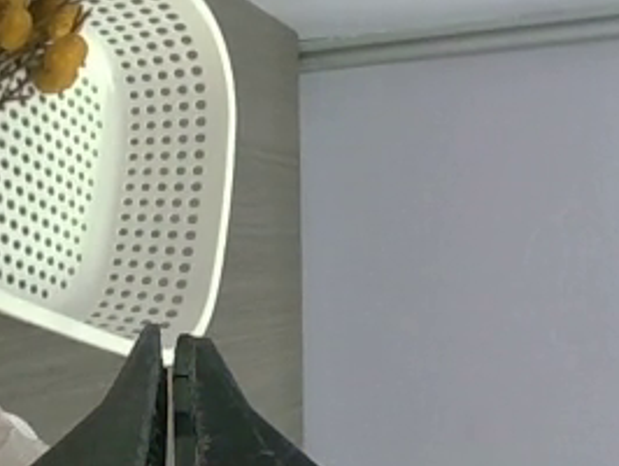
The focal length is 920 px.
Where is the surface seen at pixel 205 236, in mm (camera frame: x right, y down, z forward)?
(-70, 2, 608)

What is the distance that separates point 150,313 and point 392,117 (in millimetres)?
514

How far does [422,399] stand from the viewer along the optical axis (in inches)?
39.13

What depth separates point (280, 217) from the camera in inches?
37.43

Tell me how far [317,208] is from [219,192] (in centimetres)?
43.1

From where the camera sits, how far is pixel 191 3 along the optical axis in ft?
1.913

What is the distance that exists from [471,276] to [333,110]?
0.785 feet

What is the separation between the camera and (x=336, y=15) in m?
0.945

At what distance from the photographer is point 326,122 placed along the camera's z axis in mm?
1049

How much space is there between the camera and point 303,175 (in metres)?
1.031

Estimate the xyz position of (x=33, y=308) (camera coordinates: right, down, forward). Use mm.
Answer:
(-128, 35, 414)

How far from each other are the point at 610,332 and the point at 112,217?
0.548m

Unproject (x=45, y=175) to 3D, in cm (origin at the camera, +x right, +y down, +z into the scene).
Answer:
(-16.6, -3.6, 55.9)

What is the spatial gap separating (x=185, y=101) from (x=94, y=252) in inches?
4.85

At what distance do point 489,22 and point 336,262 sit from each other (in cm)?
30.2

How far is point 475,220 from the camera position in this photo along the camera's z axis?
0.988 m

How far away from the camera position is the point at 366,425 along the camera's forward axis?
1011 millimetres

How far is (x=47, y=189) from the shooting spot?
56.3cm
